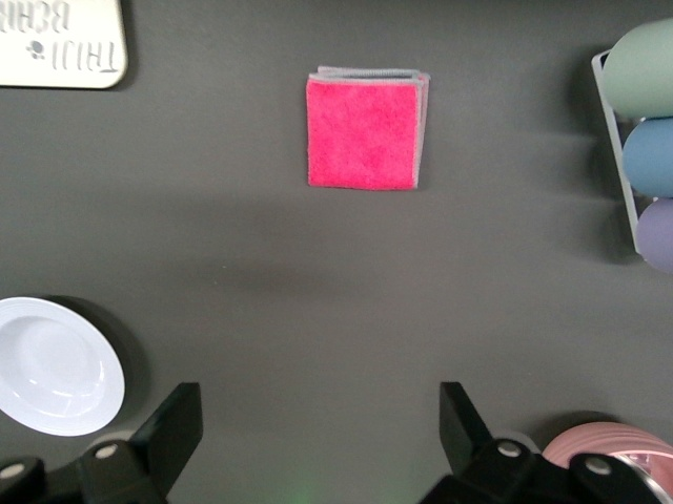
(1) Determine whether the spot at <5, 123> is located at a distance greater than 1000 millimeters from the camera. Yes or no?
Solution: No.
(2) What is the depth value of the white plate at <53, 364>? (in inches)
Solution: 22.7
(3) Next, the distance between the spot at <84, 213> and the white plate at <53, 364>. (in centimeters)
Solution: 23.9
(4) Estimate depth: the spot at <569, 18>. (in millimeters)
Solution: 392
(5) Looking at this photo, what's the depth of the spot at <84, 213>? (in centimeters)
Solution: 50.8
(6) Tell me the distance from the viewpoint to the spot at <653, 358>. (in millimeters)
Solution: 495
